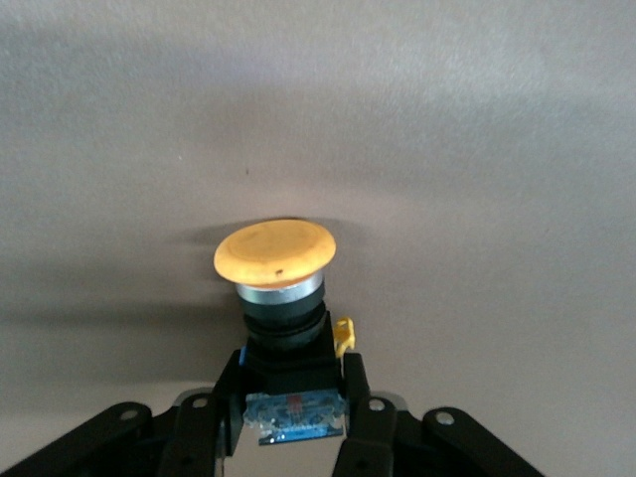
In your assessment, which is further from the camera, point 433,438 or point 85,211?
point 85,211

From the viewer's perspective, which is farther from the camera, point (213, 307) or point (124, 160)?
point (213, 307)

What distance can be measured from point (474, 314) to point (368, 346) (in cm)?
4.8

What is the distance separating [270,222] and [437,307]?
0.08 metres

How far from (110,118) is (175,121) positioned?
0.063ft

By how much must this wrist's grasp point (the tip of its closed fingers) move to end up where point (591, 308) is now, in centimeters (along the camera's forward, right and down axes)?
(0.9, 13.3, -3.2)

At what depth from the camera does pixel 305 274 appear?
0.11 meters

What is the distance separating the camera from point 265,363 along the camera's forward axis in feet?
0.41

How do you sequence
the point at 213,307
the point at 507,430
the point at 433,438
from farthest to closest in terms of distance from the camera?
1. the point at 507,430
2. the point at 213,307
3. the point at 433,438

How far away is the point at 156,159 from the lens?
124 mm

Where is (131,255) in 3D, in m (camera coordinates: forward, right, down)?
(0.135, -0.067, 0.005)

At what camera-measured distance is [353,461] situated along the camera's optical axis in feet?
0.28

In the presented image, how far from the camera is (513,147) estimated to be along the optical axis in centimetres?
13.9

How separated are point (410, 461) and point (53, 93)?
14.8 centimetres

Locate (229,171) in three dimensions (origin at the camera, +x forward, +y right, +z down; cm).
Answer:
(12.9, -3.1, -2.4)

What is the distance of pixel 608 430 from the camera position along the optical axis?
0.21m

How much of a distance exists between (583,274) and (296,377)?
0.13 m

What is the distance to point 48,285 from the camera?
135 millimetres

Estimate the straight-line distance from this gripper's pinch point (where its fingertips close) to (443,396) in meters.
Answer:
0.07

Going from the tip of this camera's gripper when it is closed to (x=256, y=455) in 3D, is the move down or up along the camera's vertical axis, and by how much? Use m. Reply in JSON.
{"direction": "down", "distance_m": 0.037}

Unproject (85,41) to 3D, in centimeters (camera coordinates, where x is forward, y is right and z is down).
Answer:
(10.9, -6.7, -5.8)

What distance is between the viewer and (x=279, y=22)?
4.50 inches

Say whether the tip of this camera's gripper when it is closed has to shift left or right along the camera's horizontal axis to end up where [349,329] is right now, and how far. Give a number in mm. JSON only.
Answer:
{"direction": "right", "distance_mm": 21}

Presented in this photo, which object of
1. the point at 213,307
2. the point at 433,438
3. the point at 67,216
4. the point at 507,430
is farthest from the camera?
the point at 507,430

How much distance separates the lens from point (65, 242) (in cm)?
13.0

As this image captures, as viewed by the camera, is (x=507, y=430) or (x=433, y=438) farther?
(x=507, y=430)

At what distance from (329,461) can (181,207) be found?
14.1 cm
